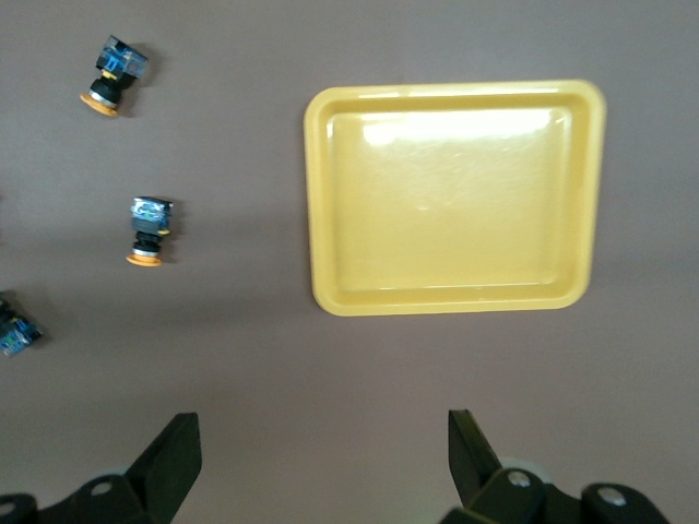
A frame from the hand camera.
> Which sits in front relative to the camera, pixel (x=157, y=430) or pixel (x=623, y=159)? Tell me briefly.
That's pixel (x=623, y=159).
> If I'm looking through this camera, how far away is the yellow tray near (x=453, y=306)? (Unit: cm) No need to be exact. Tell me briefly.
The yellow tray near (x=453, y=306) sits about 51 centimeters away.
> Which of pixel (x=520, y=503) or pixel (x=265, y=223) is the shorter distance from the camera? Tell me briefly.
The closer one is pixel (x=520, y=503).
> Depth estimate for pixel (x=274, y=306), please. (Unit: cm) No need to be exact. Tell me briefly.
Looks like 54 centimeters.
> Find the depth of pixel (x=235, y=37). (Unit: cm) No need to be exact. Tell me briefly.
47 centimeters from the camera.
